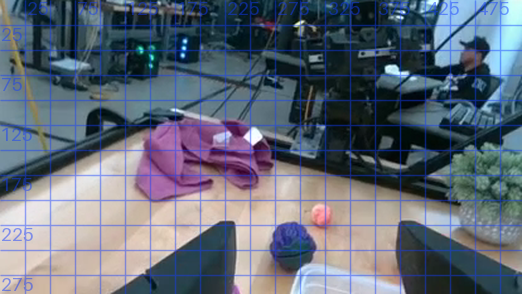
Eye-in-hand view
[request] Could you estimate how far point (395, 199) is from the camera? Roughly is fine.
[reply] 69 cm
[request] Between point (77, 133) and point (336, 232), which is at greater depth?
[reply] point (77, 133)
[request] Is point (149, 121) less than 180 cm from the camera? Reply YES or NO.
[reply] YES
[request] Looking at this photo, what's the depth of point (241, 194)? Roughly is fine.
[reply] 60 cm
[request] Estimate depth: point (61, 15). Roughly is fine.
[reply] 377 cm
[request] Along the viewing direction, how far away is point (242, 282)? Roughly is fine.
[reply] 40 cm
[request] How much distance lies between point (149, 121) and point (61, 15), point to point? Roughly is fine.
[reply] 355 cm
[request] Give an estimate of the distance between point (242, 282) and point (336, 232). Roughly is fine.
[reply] 18 cm
